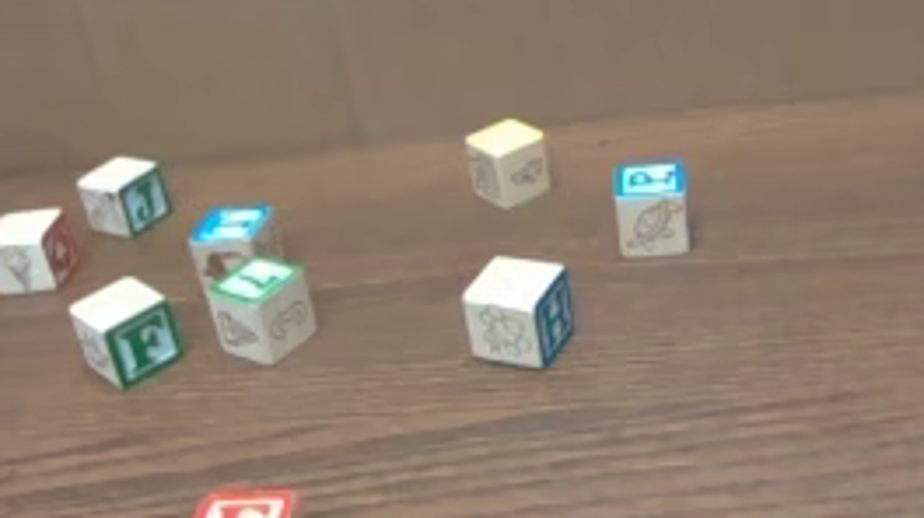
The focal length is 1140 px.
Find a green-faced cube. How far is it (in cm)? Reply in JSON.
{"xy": [120, 316], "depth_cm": 45.6}
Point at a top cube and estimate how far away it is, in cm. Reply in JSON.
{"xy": [509, 173], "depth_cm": 54.7}
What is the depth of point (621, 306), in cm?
46.4
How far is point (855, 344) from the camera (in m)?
0.417
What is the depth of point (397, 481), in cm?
38.9
